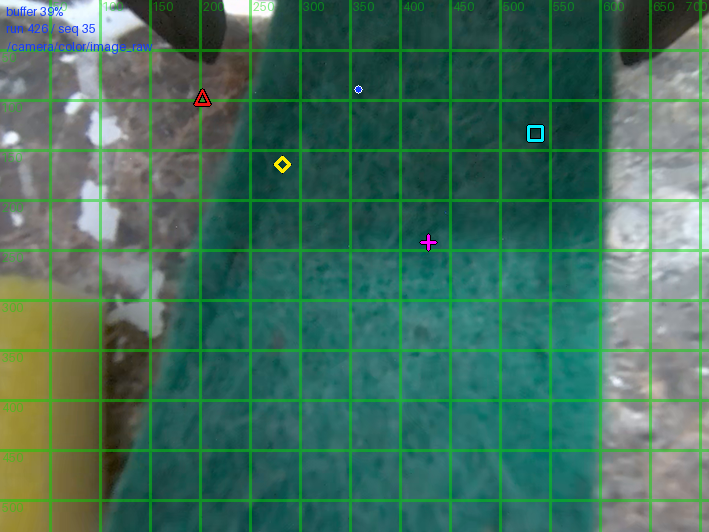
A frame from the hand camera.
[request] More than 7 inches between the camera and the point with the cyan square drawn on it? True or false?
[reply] false
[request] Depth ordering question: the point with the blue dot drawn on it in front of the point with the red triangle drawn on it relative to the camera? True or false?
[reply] true
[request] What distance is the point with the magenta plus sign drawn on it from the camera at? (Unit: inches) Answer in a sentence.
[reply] I'd estimate 2.6 inches.
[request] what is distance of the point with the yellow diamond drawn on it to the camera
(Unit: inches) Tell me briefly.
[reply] Approximately 2.9 inches.
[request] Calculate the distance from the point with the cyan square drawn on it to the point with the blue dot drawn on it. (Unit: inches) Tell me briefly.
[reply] Around 1.3 inches, point to point.
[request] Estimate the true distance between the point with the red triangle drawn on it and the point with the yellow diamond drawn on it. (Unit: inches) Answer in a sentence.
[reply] It's about 1.8 inches.
